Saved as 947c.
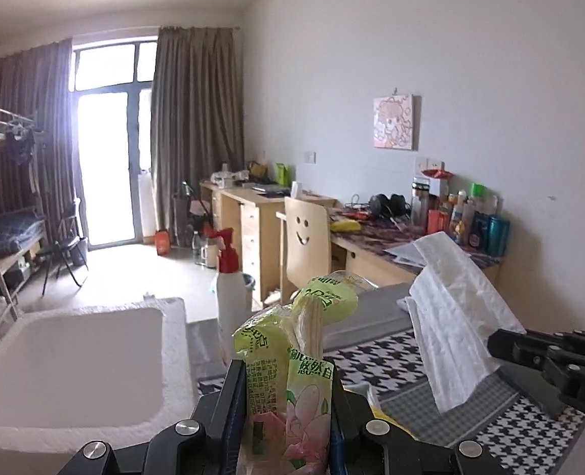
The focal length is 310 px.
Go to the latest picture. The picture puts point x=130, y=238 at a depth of 3.58 m.
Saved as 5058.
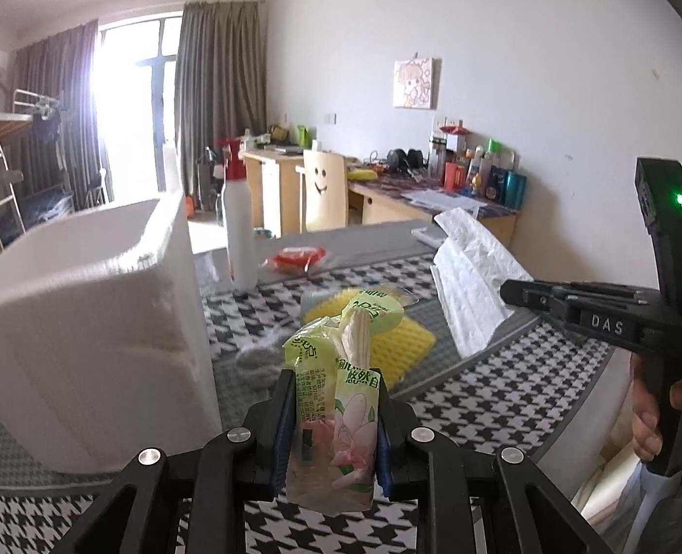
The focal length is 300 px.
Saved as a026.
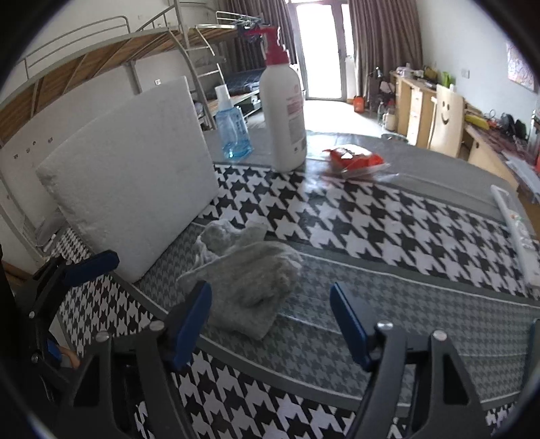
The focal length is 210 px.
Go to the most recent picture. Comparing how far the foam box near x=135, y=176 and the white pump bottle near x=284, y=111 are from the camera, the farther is the white pump bottle.
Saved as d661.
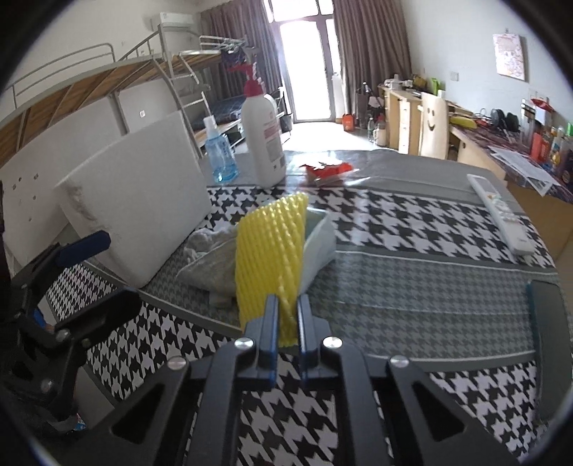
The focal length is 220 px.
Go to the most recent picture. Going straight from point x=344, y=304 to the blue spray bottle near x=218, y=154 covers 0.33 m.
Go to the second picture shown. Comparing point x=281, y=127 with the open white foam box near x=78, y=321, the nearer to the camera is the open white foam box near x=78, y=321.
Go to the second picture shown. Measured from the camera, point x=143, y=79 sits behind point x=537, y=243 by 1.40 m.
